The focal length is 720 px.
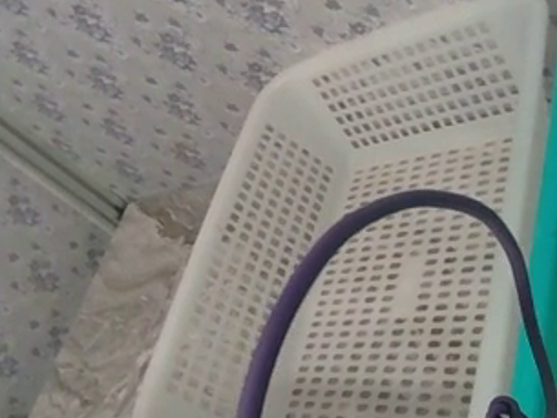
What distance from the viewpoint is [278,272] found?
0.590 meters

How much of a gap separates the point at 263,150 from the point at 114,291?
1.017 feet

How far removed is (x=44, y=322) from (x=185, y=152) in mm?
286

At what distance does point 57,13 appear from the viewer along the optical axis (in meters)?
0.671

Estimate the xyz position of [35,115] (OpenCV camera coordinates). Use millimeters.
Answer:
(-290, -111, 840)

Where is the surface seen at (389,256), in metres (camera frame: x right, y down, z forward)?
(0.087, 0.037, 0.563)

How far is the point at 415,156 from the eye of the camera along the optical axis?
2.009 ft

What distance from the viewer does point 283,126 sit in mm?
628

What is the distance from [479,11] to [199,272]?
280 millimetres

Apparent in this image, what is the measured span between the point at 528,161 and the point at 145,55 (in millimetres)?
412

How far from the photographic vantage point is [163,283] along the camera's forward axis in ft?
2.489

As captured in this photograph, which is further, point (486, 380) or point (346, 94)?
point (346, 94)

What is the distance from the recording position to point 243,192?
1.923 ft

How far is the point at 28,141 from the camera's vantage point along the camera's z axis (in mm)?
880

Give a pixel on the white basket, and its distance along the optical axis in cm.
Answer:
[402, 103], 59.4 cm

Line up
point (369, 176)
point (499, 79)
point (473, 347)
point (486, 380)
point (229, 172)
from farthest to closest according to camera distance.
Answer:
point (369, 176) > point (229, 172) > point (499, 79) > point (473, 347) > point (486, 380)

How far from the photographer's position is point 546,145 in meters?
0.398

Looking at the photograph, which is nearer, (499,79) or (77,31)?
(499,79)
